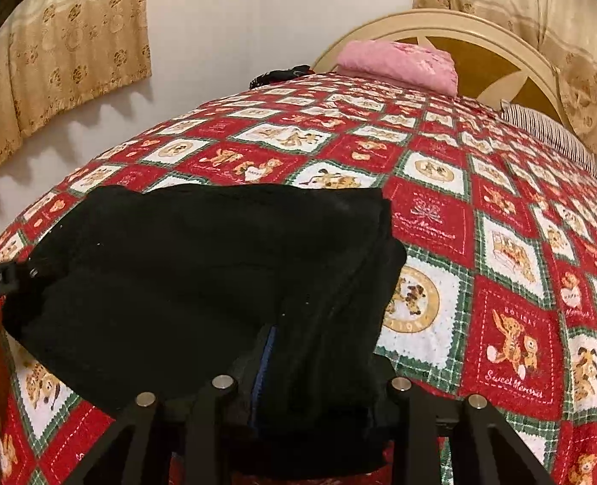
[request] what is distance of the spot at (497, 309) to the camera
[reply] 14.2 centimetres
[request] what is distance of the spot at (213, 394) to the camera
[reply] 6.7 centimetres
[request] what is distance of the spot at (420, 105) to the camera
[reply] 61.9 centimetres
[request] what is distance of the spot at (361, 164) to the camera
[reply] 27.8 centimetres
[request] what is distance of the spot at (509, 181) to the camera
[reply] 29.8 centimetres
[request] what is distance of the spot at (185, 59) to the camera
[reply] 114.3 centimetres
